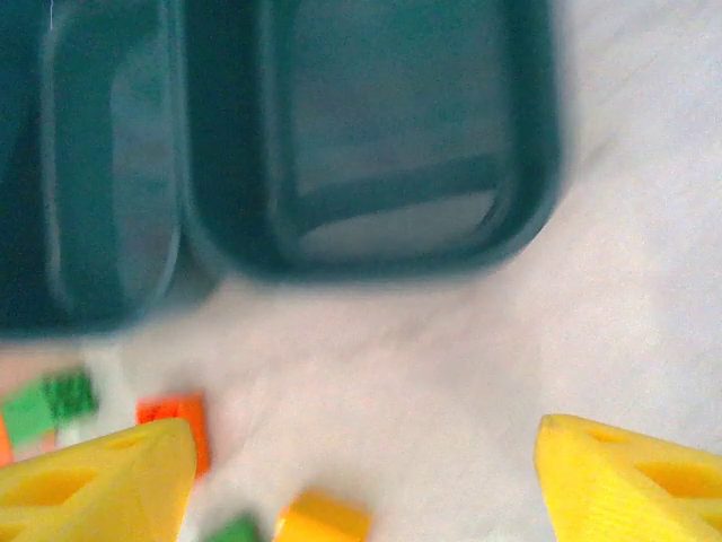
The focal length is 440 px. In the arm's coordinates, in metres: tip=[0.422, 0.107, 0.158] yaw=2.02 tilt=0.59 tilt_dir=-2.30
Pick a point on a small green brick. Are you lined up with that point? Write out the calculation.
Small green brick: at (26, 409)
Spot straight below the gripper: (429, 360)
Error right in the image ~ -0.239 m
Error up in the image ~ -0.031 m
Image right, in the arm's axes = (cos(yaw), sin(yaw)) = (cos(2.02), sin(2.02)) = (-0.434, 0.901)
Image up, in the arm's axes = (-sin(yaw), cos(yaw)) = (-0.901, -0.434)
Move = error right * image right + error up * image up = -0.239 * (-0.434, 0.901) + (-0.031) * (-0.901, -0.434) = (0.132, -0.202) m
New position = tip + move = (0.422, 0.107) + (0.132, -0.202) = (0.554, -0.095) m
Distance to move = sqrt(0.132**2 + (-0.202)**2) = 0.241 m
Lined up (within 0.02 m)? 0.241 >= 0.02, so no
